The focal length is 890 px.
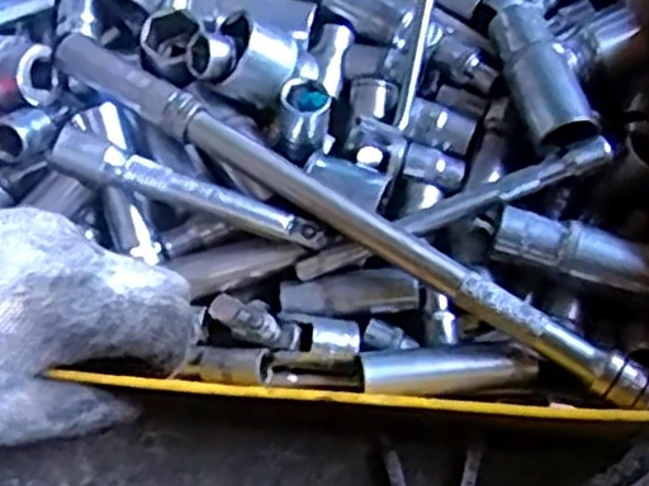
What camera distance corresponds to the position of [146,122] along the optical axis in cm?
43.2

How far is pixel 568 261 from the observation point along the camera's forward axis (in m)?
0.384

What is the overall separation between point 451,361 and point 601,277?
0.245 feet

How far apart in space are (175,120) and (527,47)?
0.556 feet

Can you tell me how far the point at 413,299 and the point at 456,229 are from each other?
40mm

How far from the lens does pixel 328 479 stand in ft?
1.294

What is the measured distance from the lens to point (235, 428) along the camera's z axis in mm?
400

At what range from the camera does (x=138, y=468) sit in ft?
1.319

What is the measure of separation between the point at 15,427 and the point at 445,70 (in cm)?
26.0

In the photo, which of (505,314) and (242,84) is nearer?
(505,314)

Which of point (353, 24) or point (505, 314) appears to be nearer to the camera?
point (505, 314)

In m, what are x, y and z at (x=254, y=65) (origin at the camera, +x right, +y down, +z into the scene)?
(-0.033, -0.084, 0.419)

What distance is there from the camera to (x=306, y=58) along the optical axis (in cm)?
43.6

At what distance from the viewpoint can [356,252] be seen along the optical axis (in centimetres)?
40.2

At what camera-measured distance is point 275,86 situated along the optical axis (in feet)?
1.411

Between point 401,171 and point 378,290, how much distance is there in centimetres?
6.2

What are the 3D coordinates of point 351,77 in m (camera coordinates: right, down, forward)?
(0.014, -0.082, 0.442)

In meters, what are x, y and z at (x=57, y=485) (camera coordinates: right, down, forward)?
(-0.120, 0.109, 0.404)

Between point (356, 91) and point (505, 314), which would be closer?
point (505, 314)

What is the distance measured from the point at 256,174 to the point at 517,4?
15.7 centimetres

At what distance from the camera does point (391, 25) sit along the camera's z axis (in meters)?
0.450
